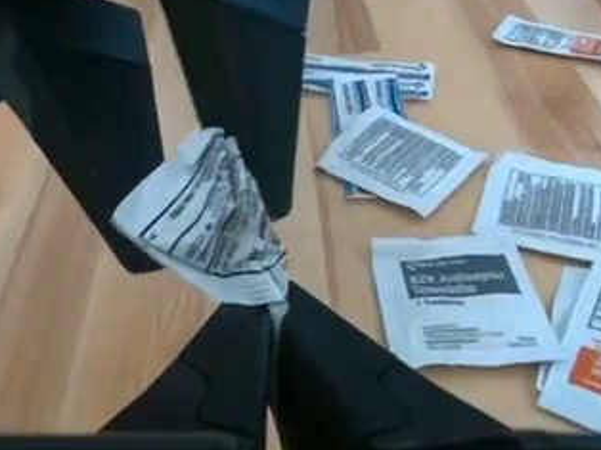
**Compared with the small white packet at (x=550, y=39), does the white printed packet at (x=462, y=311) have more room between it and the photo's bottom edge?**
no

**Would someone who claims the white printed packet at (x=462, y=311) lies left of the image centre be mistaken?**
yes

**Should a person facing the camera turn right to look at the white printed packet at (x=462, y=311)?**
no

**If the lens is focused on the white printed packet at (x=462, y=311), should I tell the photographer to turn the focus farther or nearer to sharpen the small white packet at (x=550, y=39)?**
farther

